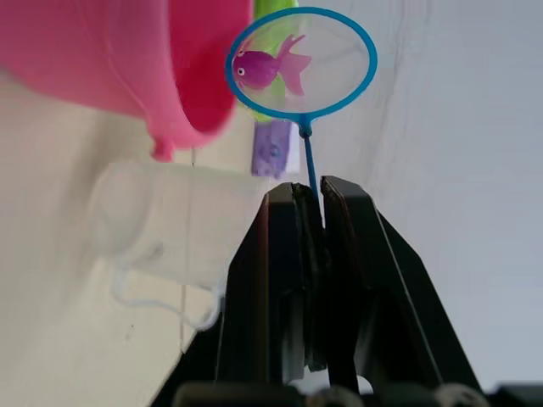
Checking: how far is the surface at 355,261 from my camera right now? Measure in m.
Roughly 0.062 meters from the viewpoint.
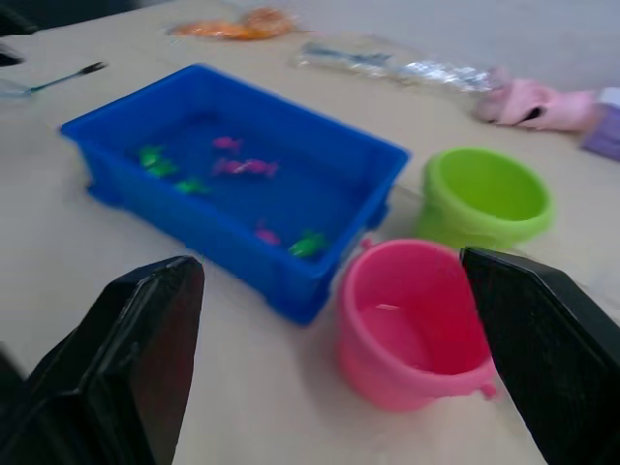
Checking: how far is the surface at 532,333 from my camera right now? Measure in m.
Roughly 0.071 meters from the viewpoint.
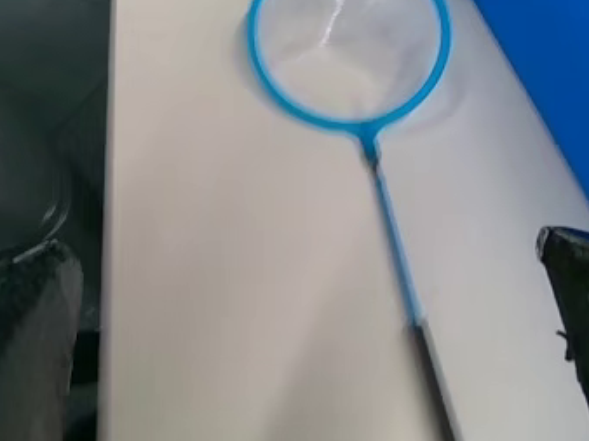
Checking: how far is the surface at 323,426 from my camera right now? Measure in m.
Roughly 0.193 meters from the viewpoint.
